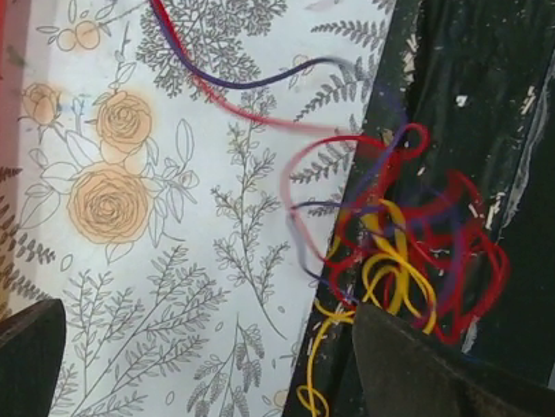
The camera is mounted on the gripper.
would 0.22 meters of forward travel leave the gripper short of the black strip located at (525, 121)
Yes or no?
=> no
Based on this wrist cam shot, is the black strip located at (525, 121) left of where the TCP is now? Yes or no?
=> no
